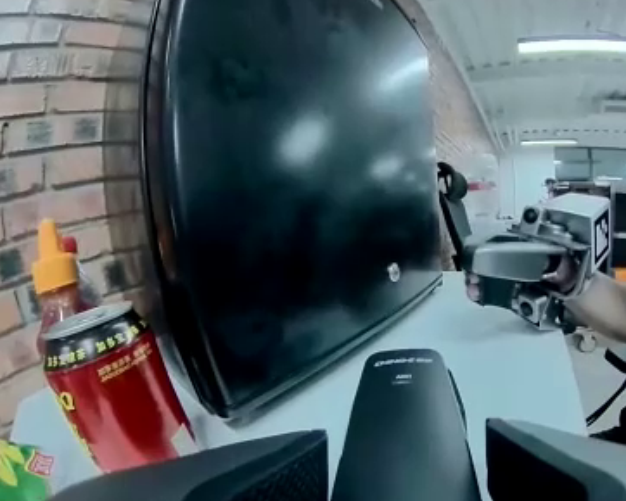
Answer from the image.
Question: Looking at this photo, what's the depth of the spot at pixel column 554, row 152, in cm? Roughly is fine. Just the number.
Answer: 327

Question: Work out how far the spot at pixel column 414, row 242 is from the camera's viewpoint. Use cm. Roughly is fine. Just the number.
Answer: 34

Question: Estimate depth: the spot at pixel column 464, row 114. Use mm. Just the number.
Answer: 2299

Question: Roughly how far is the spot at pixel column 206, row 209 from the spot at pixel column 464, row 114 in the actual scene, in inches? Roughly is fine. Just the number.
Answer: 117

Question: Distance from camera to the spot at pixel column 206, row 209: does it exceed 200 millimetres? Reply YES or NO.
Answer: NO.

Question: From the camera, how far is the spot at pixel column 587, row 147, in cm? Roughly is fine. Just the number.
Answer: 289

